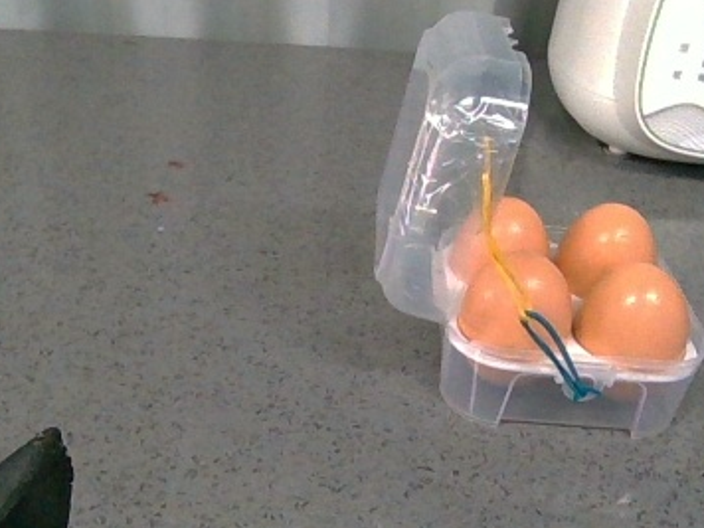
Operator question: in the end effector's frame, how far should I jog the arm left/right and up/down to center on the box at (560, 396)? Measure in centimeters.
right by 8.2 cm; down by 11.3 cm

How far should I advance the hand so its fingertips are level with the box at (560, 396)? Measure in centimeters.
about 16.0 cm

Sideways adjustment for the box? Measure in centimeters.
right by 8.2 cm

